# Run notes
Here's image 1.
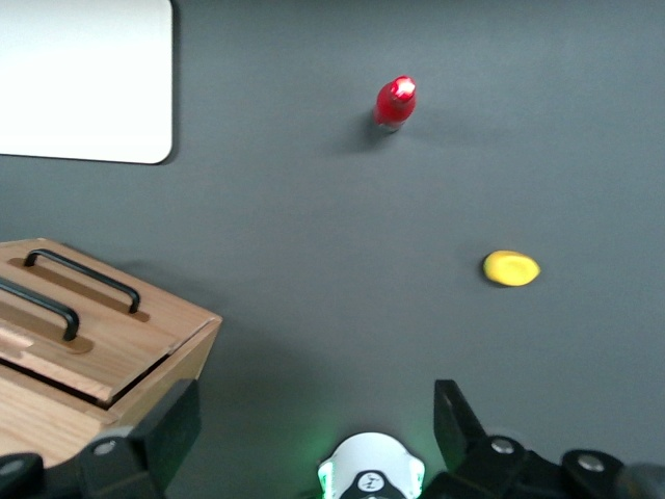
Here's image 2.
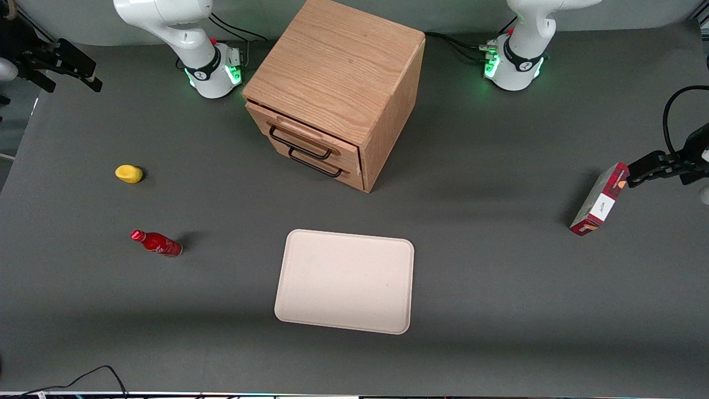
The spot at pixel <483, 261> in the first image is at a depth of 26.4 in.
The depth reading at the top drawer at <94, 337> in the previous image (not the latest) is 18.2 in.
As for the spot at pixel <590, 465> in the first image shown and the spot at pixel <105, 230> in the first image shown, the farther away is the spot at pixel <105, 230> in the first image shown.
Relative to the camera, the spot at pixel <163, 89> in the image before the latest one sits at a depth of 25.2 in.
